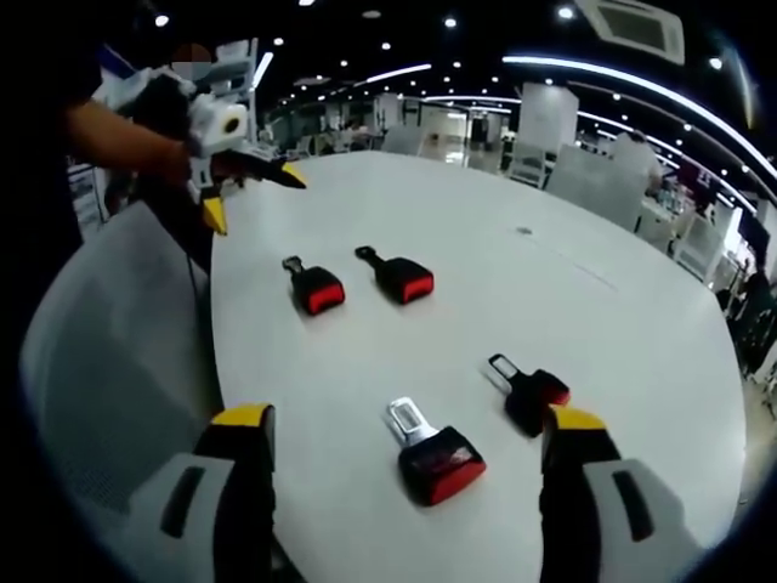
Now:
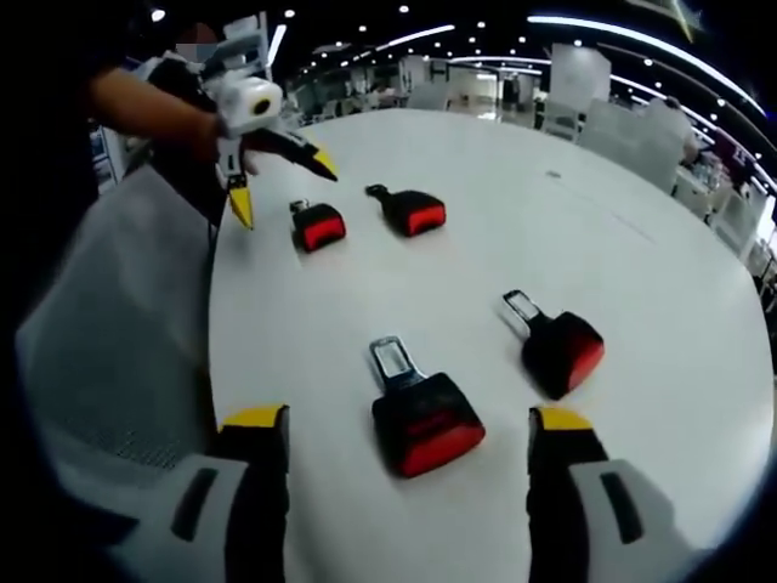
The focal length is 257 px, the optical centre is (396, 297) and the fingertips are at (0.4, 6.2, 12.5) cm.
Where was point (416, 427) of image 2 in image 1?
[439, 468]
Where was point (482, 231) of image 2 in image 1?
[464, 296]
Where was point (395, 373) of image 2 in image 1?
[411, 429]
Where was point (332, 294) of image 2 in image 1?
[341, 359]
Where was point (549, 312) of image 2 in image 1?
[525, 371]
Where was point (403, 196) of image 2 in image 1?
[395, 263]
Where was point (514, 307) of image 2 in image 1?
[497, 369]
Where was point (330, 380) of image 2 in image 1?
[354, 437]
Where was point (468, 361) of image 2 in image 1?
[463, 414]
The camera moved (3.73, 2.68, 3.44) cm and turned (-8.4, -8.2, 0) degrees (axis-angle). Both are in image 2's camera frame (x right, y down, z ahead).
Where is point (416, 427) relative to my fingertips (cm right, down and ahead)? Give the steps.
In image 1: (439, 468)
Lens distortion: too large to triangulate
Depth by eye: about 10.8 cm
Right of the camera: about 1.0 cm
Down from the camera: about 6.0 cm
Offset = (right, down, depth) - fingertips = (1.0, 6.0, 10.8) - (0.4, 6.2, 12.5) = (0.6, -0.2, -1.7) cm
Between the fingers? yes
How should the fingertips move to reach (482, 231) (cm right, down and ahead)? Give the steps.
In image 1: (464, 296)
Lens distortion: too large to triangulate
Depth by eye: about 26.9 cm
Right of the camera: about 9.7 cm
Down from the camera: about -7.4 cm
Offset = (right, down, depth) - fingertips = (9.7, -7.4, 26.9) - (0.4, 6.2, 12.5) = (9.3, -13.6, 14.4) cm
Between the fingers? no
